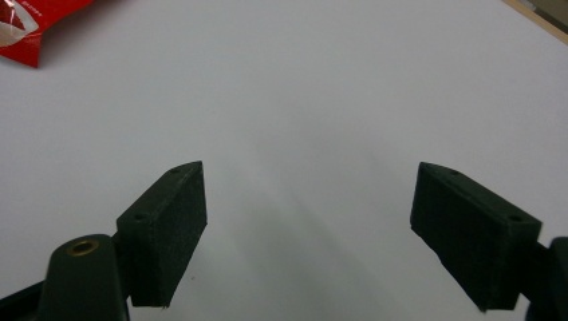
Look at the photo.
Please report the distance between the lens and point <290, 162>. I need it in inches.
approximately 6.0 in
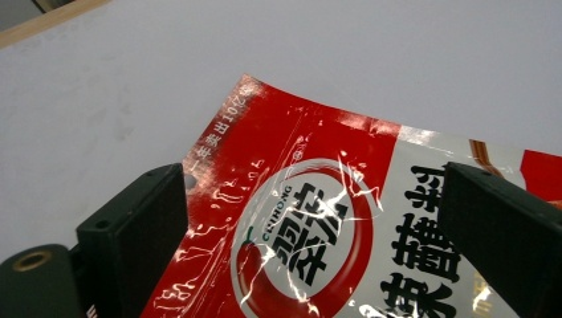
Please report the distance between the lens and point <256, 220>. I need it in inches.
approximately 5.6 in
